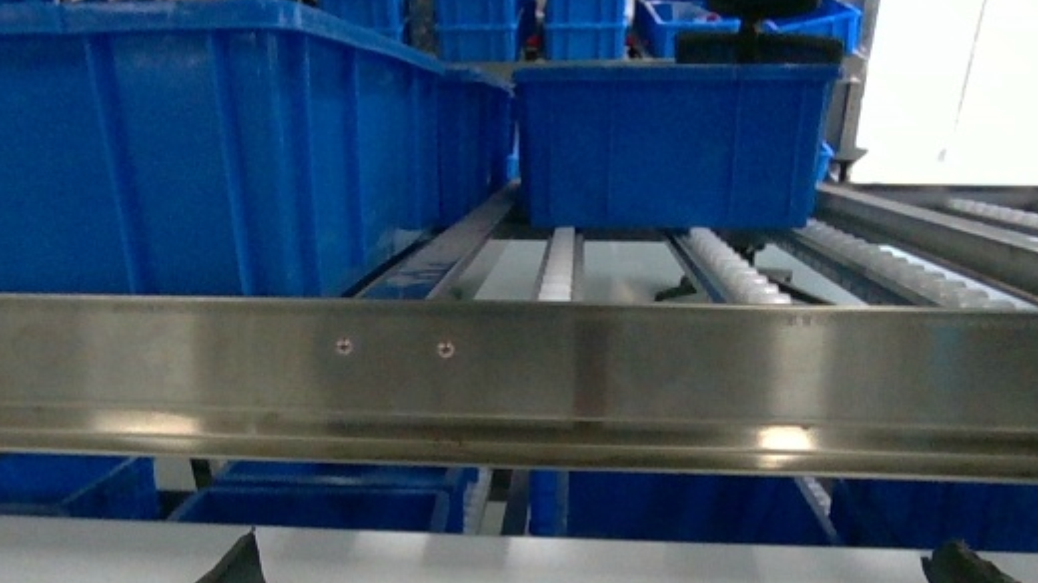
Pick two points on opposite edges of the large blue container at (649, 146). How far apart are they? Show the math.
True span: about 32.7 cm
Endpoints: (521, 146), (817, 146)
Apparent span = 817 - 521 = 296 px
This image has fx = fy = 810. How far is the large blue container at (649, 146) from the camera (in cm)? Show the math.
Distance from the camera = focal length * true span / apparent span = 810 * 32.7 / 296 = 89.5 cm
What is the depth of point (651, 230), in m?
0.945
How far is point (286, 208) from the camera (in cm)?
43.9
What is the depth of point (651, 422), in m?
0.406
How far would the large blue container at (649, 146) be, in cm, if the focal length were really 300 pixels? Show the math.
Distance from the camera = focal length * true span / apparent span = 300 * 32.7 / 296 = 33.1 cm
